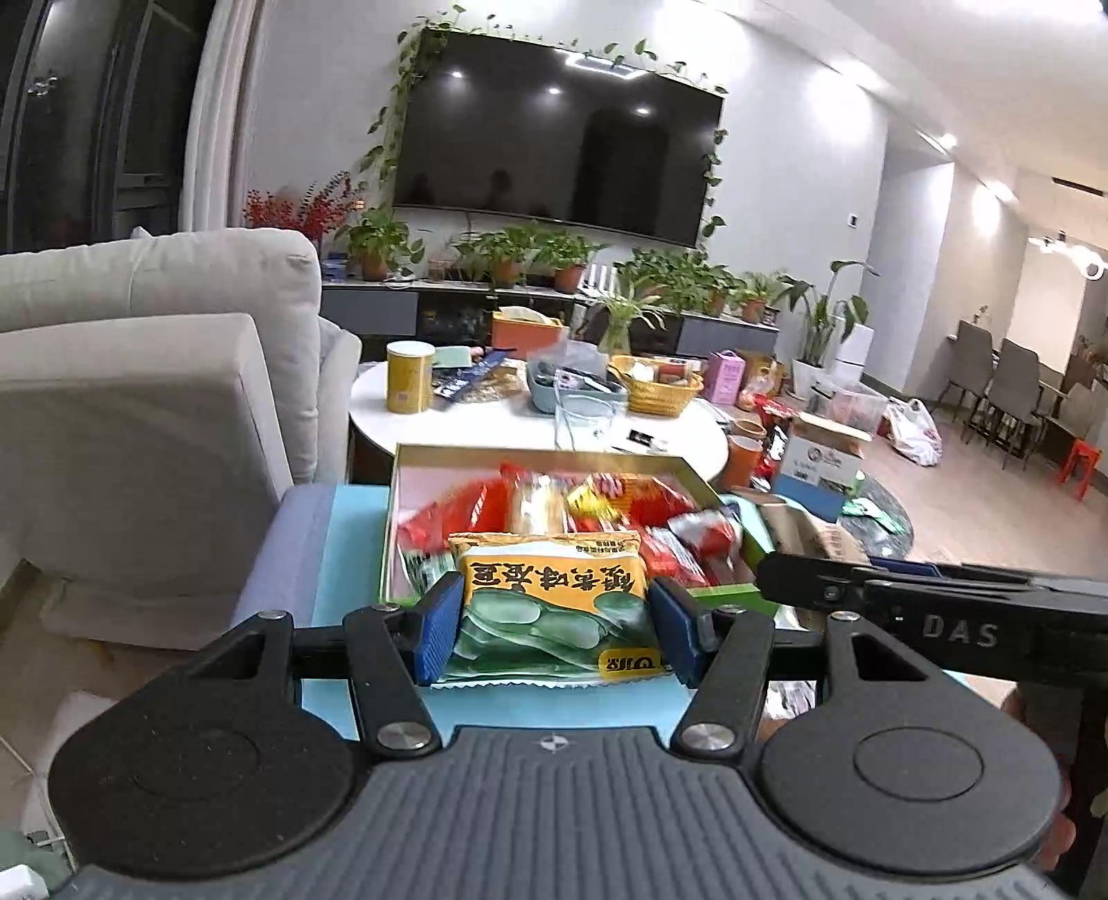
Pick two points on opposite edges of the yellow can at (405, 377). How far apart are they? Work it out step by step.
Physical size ≈ 7.8 cm
Opposite edges: (387, 377), (431, 377)
Size in pixels = 431 - 387 = 44 px
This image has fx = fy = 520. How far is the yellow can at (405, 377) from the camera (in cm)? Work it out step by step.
Depth = focal length · physical size / size in pixels = 520 · 7.8 / 44 = 92.2 cm
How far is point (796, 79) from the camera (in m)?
2.23
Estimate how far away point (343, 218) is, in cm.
203.0
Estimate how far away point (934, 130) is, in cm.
248.0
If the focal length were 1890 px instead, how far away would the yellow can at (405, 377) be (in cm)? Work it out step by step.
Depth = focal length · physical size / size in pixels = 1890 · 7.8 / 44 = 335.0 cm
